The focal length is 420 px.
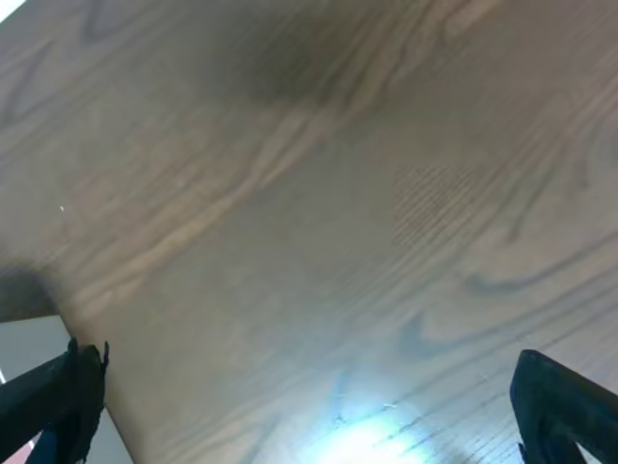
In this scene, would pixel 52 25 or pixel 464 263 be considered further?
pixel 52 25

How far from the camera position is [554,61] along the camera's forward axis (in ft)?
1.214

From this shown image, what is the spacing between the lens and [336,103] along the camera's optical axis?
15.66 inches

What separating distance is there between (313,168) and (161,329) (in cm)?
21.4

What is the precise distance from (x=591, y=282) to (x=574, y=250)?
0.029 meters

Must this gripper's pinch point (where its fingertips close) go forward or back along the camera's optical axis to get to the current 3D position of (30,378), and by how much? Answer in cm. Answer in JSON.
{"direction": "back", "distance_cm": 2.1}

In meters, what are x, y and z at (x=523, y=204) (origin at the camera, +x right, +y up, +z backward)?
(0.186, 0.024, -0.364)

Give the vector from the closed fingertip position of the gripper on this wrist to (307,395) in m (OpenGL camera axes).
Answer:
(-0.001, -0.113, -0.283)

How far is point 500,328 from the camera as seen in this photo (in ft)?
1.173

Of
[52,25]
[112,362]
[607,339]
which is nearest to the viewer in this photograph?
[607,339]

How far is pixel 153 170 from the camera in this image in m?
0.422

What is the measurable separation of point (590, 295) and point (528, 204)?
0.297 ft

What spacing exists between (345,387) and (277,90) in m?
0.286

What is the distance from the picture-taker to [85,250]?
1.396ft

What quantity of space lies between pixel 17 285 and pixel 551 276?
520 mm

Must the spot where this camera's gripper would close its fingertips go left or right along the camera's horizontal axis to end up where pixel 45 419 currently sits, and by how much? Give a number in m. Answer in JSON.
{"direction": "left", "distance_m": 0.047}

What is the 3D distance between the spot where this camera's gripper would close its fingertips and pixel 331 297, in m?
0.289

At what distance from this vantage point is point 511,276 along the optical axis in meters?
0.360

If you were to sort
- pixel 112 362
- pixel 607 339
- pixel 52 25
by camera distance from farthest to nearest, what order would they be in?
pixel 52 25, pixel 112 362, pixel 607 339

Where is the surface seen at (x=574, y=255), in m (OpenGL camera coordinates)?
(0.225, -0.020, -0.353)

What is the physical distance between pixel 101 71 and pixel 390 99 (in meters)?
0.308

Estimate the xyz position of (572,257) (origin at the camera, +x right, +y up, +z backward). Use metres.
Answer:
(0.223, -0.021, -0.353)

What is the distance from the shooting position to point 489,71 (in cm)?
37.8

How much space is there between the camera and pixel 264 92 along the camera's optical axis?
1.347 feet

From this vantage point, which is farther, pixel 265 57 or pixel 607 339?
pixel 265 57

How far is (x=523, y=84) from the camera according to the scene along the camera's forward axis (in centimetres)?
37.2
